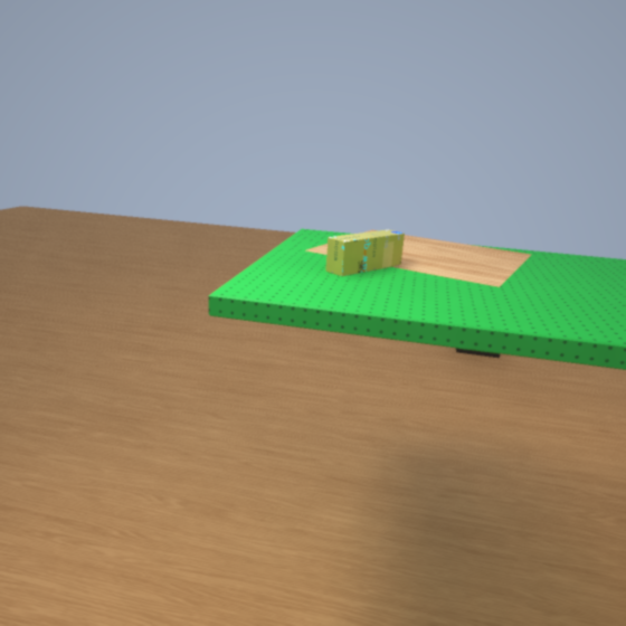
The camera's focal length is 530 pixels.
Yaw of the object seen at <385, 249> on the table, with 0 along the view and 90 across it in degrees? 47
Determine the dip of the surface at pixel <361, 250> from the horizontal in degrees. 90
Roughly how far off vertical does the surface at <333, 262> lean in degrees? 0
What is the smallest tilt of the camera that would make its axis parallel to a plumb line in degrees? 71
